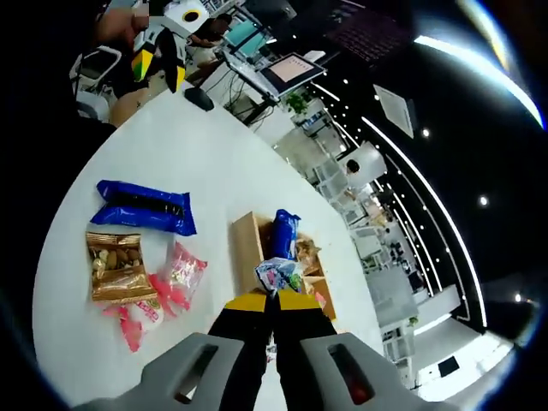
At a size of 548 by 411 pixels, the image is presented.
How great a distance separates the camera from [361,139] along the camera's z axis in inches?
184.38

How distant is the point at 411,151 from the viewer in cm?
319.3

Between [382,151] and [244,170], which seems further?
[382,151]

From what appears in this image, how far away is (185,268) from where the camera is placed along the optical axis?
163mm

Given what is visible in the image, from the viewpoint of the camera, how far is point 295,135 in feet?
15.097

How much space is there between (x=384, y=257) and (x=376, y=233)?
9.963ft

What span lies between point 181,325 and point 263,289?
0.375 feet

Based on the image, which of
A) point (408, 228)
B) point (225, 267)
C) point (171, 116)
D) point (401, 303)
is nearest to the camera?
point (225, 267)

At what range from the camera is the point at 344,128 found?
4.657 metres

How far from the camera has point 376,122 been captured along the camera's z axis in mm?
4012

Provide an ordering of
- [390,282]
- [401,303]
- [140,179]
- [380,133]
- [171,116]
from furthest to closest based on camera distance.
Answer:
1. [380,133]
2. [390,282]
3. [401,303]
4. [171,116]
5. [140,179]

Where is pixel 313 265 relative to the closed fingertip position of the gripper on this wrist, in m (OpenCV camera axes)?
(0.077, 0.069, 0.240)

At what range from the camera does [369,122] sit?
4.126 metres

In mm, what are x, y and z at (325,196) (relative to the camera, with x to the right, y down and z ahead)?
(869, -191, 2862)

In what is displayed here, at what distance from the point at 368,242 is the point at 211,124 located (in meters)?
5.298

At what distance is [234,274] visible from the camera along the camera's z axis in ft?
0.783

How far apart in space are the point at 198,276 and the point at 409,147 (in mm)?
4749

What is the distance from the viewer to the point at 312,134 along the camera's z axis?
4.807 m

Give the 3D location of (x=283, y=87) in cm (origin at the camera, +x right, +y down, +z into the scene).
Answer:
(4.6, -48.7, 61.3)

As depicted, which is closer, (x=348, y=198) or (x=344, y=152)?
(x=348, y=198)

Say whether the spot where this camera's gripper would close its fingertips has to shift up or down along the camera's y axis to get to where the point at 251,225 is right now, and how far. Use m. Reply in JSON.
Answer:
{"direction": "up", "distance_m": 0.030}

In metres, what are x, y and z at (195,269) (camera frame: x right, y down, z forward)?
(-0.083, 0.066, 0.175)

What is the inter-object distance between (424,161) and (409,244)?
294.6 centimetres

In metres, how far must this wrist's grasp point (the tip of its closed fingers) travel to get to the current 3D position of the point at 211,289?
0.118

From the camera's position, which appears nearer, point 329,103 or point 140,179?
point 140,179

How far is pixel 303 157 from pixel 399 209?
3.416 meters

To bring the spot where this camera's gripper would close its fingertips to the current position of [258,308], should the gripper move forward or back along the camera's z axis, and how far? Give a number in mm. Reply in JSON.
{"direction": "back", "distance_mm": 45}
